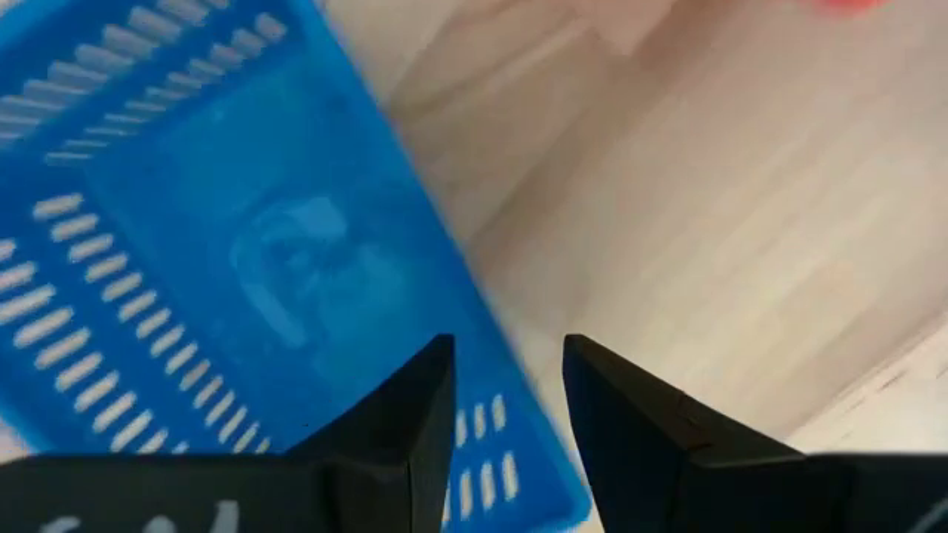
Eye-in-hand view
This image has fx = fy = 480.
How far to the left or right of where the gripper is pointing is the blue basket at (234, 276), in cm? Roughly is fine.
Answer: Left 9 cm
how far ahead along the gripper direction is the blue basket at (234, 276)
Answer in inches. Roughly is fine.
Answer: 2 in
